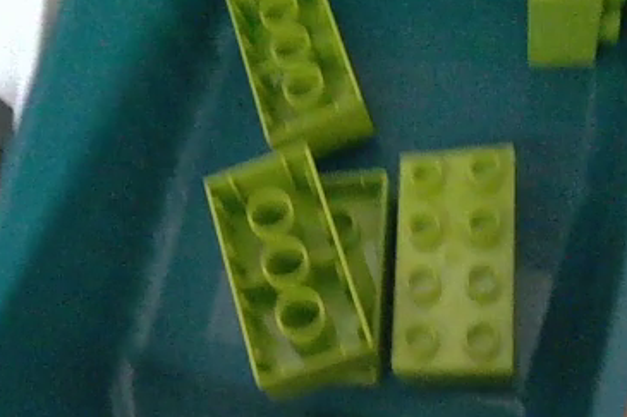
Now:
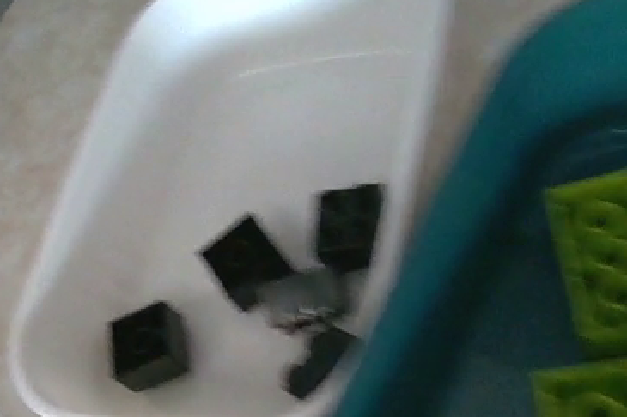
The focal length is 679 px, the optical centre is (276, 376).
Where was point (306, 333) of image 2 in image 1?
hidden
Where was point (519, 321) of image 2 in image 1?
[222, 142]
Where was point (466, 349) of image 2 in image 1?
[170, 182]
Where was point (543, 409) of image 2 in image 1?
[214, 217]
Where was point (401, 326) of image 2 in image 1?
[51, 155]
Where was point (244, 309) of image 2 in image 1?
out of view
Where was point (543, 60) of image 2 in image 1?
out of view
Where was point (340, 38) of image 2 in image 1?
out of view
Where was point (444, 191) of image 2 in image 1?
out of view
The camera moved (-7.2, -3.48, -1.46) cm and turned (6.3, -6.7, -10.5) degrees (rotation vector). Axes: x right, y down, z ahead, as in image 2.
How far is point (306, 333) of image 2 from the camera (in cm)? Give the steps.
Same point in image 1: hidden, so can't triangulate
Depth ≈ 29.3 cm
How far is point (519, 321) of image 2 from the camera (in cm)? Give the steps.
Same point in image 1: (222, 142)
Lens distortion: small
Without the rotation = (222, 142) rotated by (-6.3, 6.7, 10.5) degrees = (337, 224)
Disparity in x = 337 - 519 = -182 px
Pixels from centre = 337 - 276 = 61 px
Depth = (focal length · move right - pixels from centre · move ahead) / disparity = (679 · (-7.2) - 61 · (-1.46)) / (-182) = (-4888.8 - (-89.06)) / (-182) = -4799.74 / (-182) = 26.4 cm
